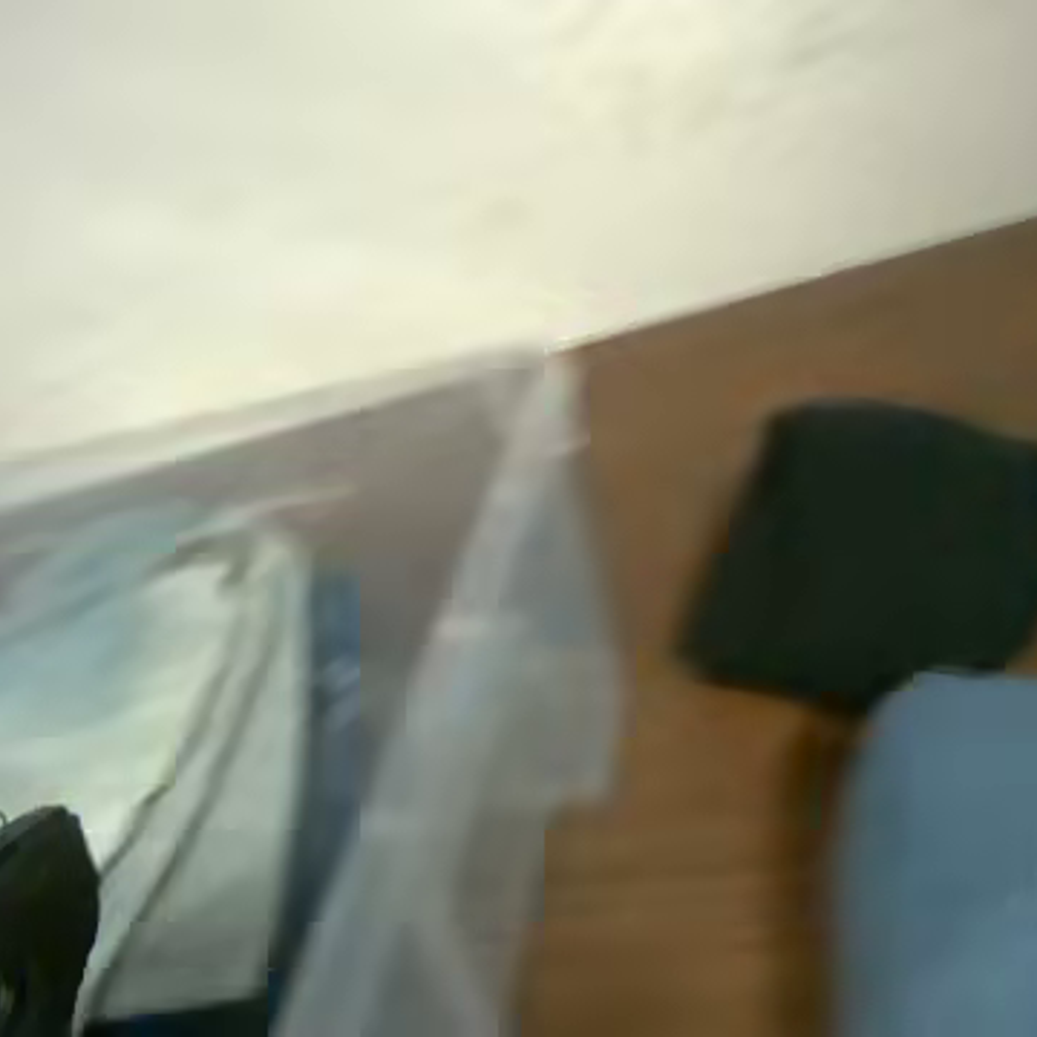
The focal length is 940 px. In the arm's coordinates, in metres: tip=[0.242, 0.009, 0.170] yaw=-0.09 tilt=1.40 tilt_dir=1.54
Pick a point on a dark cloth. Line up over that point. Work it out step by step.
Dark cloth: at (911, 517)
Going straight down, the gripper lands: below the picture
Offset right in the picture ≈ 0.088 m
Offset up in the picture ≈ 0.198 m
Picture right, in the arm's axes = (cos(yaw), sin(yaw)) = (cos(-0.09), sin(-0.09)) = (0.996, -0.090)
Picture up, in the arm's axes = (-sin(yaw), cos(yaw)) = (0.090, 0.996)
Move = offset right · picture right + offset up · picture up = 0.088 · (0.996, -0.090) + 0.198 · (0.090, 0.996) = (0.105, 0.189) m
Goal = tip + move = (0.242, 0.009) + (0.105, 0.189) = (0.347, 0.198) m
Distance to move = √(0.105² + 0.189²) = 0.216 m
Lined up already (within 0.02 m)? 0.216 ≥ 0.02, so no
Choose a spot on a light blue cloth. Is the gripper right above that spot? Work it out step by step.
Light blue cloth: at (952, 963)
Going straight down, the gripper lands: below the picture
Offset right in the picture ≈ 0.050 m
Offset up in the picture ≈ 0.050 m
Picture right, in the arm's axes = (cos(yaw), sin(yaw)) = (cos(-0.09), sin(-0.09)) = (0.996, -0.090)
Picture up, in the arm's axes = (-sin(yaw), cos(yaw)) = (0.090, 0.996)
Move = offset right · picture right + offset up · picture up = 0.050 · (0.996, -0.090) + 0.050 · (0.090, 0.996) = (0.054, 0.045) m
Goal = tip + move = (0.242, 0.009) + (0.054, 0.045) = (0.296, 0.054) m
Distance to move = √(0.054² + 0.045²) = 0.070 m
Lined up (within 0.02 m)? 0.070 ≥ 0.02, so no
